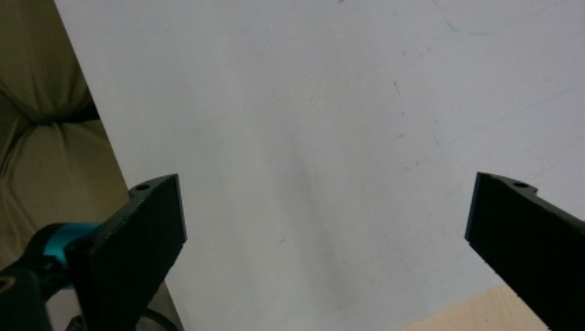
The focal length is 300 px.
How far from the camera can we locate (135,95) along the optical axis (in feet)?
0.815

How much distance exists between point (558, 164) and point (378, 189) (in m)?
0.151

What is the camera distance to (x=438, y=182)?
24.5 cm

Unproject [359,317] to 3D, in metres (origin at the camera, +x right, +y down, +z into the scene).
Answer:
(0.053, 0.121, 0.236)

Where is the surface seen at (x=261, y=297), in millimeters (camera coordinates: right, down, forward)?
(-24, 105, 237)

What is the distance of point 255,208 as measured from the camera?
24.2 cm

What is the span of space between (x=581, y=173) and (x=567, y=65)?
9.1 cm

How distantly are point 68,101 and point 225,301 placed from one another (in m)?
0.390

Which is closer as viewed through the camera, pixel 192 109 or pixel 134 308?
pixel 134 308

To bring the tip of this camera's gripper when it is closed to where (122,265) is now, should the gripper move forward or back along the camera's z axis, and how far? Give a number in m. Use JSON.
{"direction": "back", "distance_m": 0.045}

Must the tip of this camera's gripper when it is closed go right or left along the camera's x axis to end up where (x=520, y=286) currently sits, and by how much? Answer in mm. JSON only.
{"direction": "right", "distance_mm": 51}

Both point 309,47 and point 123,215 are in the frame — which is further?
point 309,47

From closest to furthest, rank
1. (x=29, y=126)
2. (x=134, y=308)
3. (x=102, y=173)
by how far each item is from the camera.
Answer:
(x=134, y=308) < (x=102, y=173) < (x=29, y=126)

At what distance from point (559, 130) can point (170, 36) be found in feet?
1.099

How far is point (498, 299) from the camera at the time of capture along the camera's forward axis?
239mm

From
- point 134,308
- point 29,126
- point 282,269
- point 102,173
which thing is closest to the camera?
point 134,308

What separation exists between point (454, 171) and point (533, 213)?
0.614 ft

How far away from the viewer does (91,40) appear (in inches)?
9.89

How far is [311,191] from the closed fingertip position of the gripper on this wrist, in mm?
132

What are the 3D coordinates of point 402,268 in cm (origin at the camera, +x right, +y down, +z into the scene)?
(8.8, 8.3, 23.9)

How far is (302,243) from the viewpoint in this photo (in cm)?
24.1

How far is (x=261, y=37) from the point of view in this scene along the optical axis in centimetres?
25.2

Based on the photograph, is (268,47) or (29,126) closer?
(268,47)

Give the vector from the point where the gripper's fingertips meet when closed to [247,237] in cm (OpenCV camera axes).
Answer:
(-4.4, 5.2, 12.8)

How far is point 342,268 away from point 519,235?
17.5cm

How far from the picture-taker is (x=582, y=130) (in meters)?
0.248

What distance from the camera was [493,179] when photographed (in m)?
0.088
